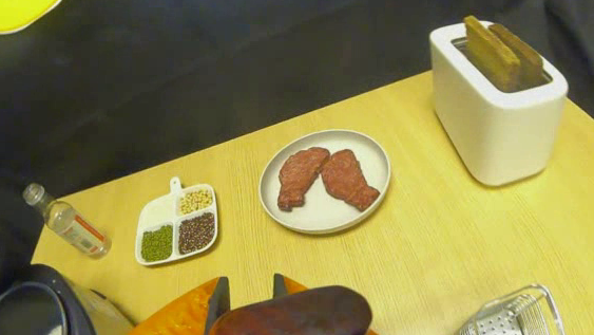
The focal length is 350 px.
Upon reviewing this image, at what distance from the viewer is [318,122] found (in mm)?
651

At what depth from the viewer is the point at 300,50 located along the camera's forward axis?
2.079 ft

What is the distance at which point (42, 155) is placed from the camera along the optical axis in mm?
611

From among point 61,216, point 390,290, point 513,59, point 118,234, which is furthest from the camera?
point 118,234

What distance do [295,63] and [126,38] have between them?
0.337 metres

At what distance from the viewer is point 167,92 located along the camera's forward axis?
61.4 centimetres

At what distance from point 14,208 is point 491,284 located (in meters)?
1.045

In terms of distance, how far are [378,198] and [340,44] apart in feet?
1.261

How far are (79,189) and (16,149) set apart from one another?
20.1 centimetres

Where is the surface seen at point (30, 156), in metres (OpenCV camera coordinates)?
(-0.605, -0.014, 0.599)

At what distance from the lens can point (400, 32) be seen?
66.5cm

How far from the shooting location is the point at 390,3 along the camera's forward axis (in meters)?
0.613

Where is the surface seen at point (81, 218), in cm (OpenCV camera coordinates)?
(-36.6, 10.8, 49.4)

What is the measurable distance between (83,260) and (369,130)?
2.025ft

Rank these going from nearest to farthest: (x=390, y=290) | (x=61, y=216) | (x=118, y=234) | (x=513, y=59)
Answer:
(x=513, y=59) < (x=390, y=290) < (x=61, y=216) < (x=118, y=234)

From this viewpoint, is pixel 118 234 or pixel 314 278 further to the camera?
pixel 118 234

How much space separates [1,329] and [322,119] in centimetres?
70.6

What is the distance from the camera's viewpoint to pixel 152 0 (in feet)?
1.575

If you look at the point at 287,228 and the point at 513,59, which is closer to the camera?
the point at 513,59

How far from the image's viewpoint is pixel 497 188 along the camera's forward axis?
0.414 m

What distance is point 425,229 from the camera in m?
0.417

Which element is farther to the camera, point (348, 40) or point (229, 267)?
point (348, 40)

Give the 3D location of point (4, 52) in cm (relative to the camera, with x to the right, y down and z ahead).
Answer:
(-55.1, -24.1, 42.7)
